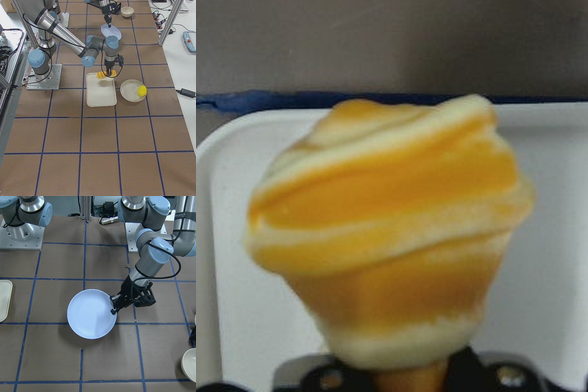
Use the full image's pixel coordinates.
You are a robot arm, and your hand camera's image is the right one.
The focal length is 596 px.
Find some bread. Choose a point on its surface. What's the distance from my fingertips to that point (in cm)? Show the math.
Where the fingertips would meet: pixel (387, 328), depth ≈ 16.0 cm
Bread: pixel (386, 217), depth ≈ 11.9 cm
Forward = object depth − fingertip depth = 11.9 − 16.0 = -4.1 cm
Right of the fingertips ≈ -0.3 cm
Down from the fingertips ≈ -3.7 cm
Total distance = √(forward² + right² + down²) = √((-4.1)² + (-0.3)² + (-3.7)²) = 5.5 cm
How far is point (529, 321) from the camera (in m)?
0.218
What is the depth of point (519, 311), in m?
0.217
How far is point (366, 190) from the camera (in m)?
0.121
